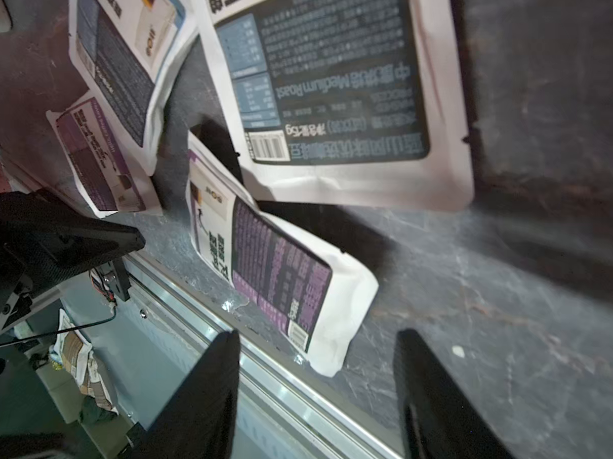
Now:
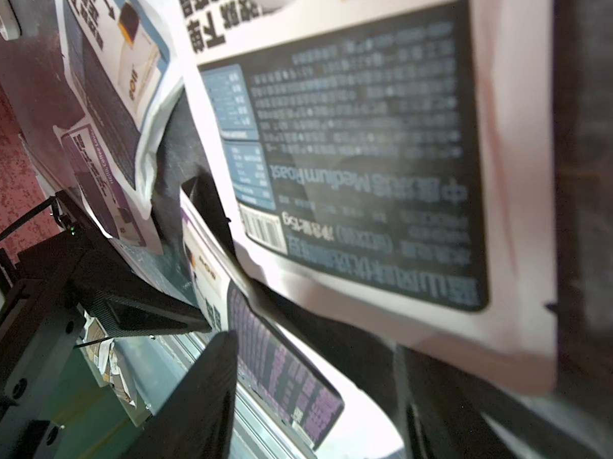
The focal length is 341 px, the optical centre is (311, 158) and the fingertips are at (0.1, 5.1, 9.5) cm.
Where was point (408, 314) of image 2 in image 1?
[379, 176]
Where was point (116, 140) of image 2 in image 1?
[125, 101]
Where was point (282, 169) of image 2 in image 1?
[285, 89]
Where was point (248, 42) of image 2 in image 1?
out of view
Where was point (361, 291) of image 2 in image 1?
[346, 170]
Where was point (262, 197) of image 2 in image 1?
[269, 118]
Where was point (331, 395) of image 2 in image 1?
[321, 267]
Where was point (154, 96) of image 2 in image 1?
[170, 49]
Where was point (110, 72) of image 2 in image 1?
[127, 35]
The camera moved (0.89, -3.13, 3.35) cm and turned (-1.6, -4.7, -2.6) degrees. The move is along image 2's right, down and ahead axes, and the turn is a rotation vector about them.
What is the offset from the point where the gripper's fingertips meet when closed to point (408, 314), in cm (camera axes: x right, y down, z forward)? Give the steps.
Match in image 1: (379, 176)
Lens distortion: small
Corrected for the turn = (379, 176) rotated by (1.6, 4.7, 2.6) degrees = (408, 170)
Shift in y = 170 - 314 = -144 px
Pixels from centre = 170 - 158 = 12 px
Depth = (focal length * move down - pixels from centre * move ahead) / shift = (341 * (-3.13) - 12 * 3.35) / (-144) = (-1067.33 - 40.2) / (-144) = -1107.53 / (-144) = 7.7 cm
Right of the camera ≈ 2.2 cm
Down from the camera ≈ 3.3 cm
From the fingertips = (right, down, depth) - fingertips = (2.2, 3.3, 7.7) - (0.1, 5.1, 9.5) = (2.1, -1.8, -1.8) cm
If I closed now, would that point be between the fingertips? no
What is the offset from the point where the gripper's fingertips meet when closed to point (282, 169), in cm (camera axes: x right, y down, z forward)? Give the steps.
Match in image 1: (285, 89)
Lens distortion: small
Corrected for the turn = (285, 89) rotated by (1.6, 4.7, 2.6) degrees = (316, 79)
Shift in y = 79 - 169 = -90 px
Pixels from centre = 79 - 158 = -79 px
Depth = (focal length * move down - pixels from centre * move ahead) / shift = (341 * (-3.13) - (-79) * 3.35) / (-90) = (-1067.33 - (-264.65)) / (-90) = -802.68 / (-90) = 8.9 cm
Right of the camera = (x - centre x) * depth / focal length = (282 - 311) * 8.9 / 341 = -0.8 cm
Down from the camera = (y - centre y) * depth / focal length = (169 - 158) * 8.9 / 341 = 0.3 cm
From the fingertips = (right, down, depth) - fingertips = (-0.8, 0.3, 8.9) - (0.1, 5.1, 9.5) = (-0.9, -4.8, -0.6) cm
If I closed now, would that point be between the fingertips? no
